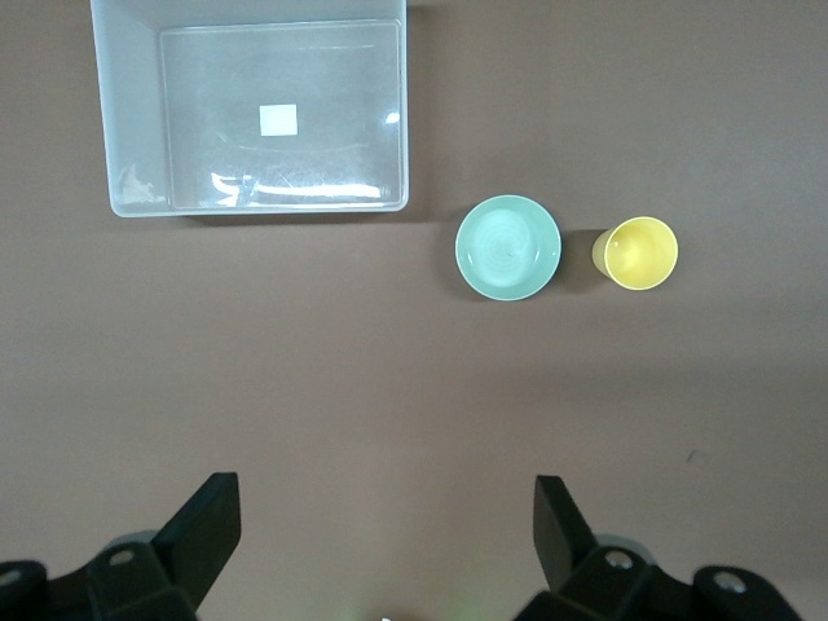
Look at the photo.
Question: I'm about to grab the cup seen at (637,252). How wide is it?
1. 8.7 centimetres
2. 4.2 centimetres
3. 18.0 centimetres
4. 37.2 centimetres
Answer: 1

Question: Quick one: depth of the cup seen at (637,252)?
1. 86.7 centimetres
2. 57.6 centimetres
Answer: 2

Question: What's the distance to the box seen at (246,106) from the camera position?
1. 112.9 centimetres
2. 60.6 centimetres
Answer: 2

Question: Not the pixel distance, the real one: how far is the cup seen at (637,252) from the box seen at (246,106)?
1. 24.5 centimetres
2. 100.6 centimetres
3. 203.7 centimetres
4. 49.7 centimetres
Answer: 4

